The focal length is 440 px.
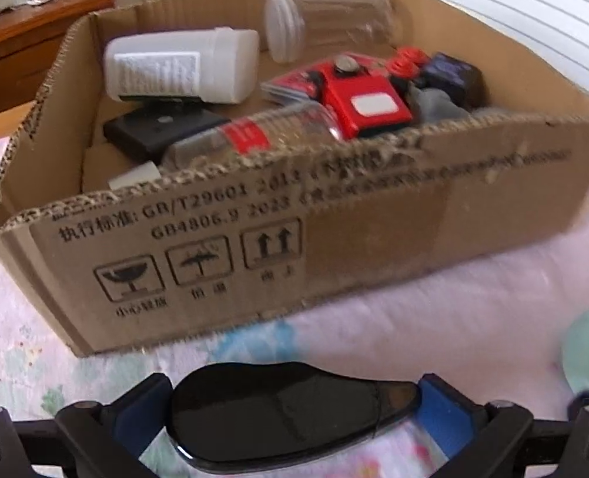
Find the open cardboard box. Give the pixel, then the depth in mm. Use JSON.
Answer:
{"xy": [418, 211], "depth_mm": 152}

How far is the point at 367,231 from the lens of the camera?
151 millimetres

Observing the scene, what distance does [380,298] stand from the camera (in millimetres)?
180

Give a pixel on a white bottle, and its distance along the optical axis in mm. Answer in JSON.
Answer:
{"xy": [183, 67], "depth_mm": 226}

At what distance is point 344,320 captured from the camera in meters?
0.173

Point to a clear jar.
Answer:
(330,23)

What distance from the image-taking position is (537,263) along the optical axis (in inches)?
7.67

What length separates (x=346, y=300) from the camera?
17.9cm

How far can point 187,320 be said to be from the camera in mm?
157

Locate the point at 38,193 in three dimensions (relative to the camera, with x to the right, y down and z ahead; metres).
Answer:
(-0.098, -0.019, 0.147)

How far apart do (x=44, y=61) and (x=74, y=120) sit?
84.5cm

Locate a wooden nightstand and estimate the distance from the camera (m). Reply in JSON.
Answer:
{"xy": [19, 41], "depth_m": 0.760}

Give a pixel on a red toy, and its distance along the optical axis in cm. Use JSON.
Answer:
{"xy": [365, 103], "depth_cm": 17.2}

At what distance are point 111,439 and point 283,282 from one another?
3.60 inches

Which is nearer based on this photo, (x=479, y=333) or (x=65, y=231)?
(x=65, y=231)

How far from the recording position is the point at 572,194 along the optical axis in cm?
17.4

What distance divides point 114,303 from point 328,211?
7.8 cm

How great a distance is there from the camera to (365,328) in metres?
0.170

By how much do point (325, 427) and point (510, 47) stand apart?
0.726 ft

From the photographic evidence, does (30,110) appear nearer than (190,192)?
No

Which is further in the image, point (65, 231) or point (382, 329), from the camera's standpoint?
point (382, 329)

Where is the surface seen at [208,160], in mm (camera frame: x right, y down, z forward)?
(-31, -29, 156)
